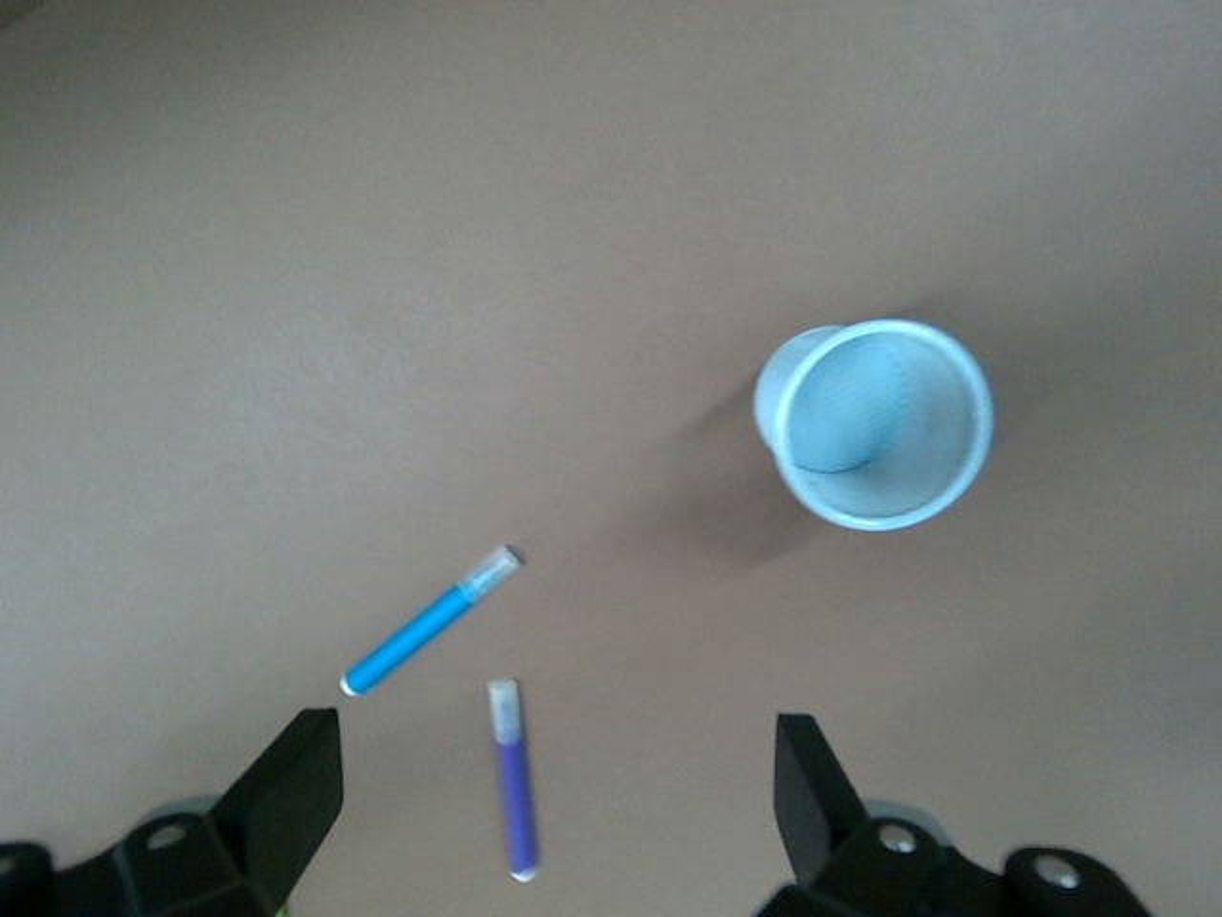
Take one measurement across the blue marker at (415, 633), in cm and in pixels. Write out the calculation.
Actual span ≈ 13.4 cm
Endpoints: (346, 691), (513, 554)
Span in pixels = √((513 − 346)² + (691 − 554)²) = 216 px
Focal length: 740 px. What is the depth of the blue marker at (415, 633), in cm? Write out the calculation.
Depth = focal length × actual span ÷ span in pixels = 740 × 13.4 ÷ 216 = 45.9 cm
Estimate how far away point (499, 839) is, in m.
0.471
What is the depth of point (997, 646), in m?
0.432
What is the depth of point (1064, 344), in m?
0.397
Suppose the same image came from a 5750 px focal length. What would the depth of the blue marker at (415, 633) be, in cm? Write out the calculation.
Depth = focal length × actual span ÷ span in pixels = 5750 × 13.4 ÷ 216 = 356.7 cm
